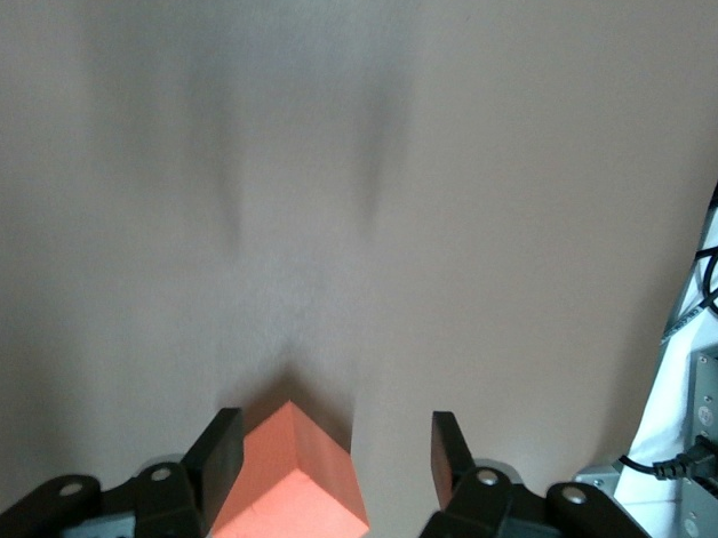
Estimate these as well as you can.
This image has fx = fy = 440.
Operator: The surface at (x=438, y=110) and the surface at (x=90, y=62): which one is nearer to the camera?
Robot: The surface at (x=90, y=62)
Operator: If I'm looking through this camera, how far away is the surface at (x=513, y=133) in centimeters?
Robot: 25.1 centimeters
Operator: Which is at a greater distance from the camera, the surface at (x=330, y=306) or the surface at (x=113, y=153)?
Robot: The surface at (x=330, y=306)
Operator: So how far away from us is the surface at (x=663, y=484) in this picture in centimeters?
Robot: 38.8 centimeters
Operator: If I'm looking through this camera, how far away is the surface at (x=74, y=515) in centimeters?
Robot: 9.6 centimeters
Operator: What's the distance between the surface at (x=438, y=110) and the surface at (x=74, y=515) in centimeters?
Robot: 22.6 centimeters
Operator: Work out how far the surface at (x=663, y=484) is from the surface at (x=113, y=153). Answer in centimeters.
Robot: 49.6 centimeters
